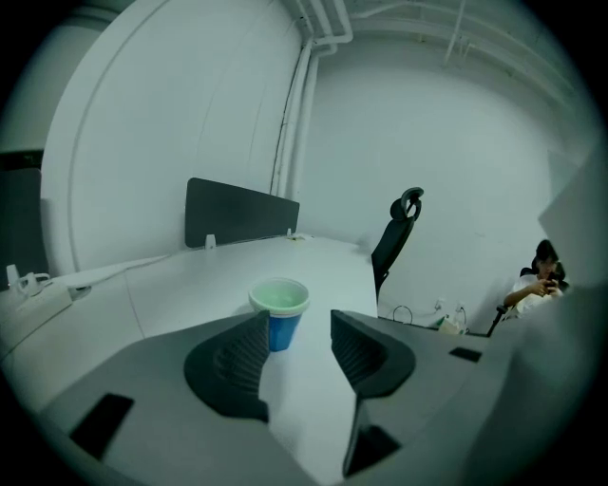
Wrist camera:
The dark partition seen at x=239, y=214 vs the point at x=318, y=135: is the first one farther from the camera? no
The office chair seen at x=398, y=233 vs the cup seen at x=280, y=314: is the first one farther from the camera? yes
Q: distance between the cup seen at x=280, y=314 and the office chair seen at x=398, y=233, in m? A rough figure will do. 0.60 m
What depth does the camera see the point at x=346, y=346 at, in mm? 78 mm
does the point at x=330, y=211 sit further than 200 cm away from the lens no
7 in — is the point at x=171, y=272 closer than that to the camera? no
